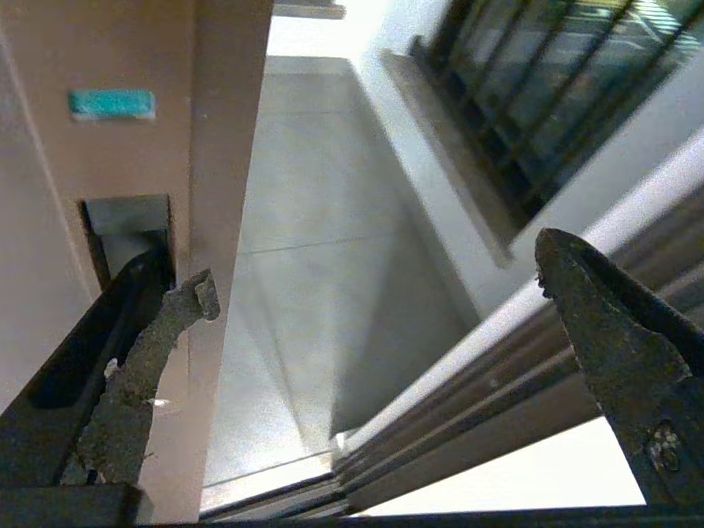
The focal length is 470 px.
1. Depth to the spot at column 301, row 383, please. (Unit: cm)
125 cm
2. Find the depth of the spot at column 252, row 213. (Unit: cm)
144 cm
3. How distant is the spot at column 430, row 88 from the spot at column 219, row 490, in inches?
52 in
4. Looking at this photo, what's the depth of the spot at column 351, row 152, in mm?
1676 mm
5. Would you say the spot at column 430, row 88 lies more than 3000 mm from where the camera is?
No
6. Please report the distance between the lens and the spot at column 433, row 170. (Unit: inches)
60 in
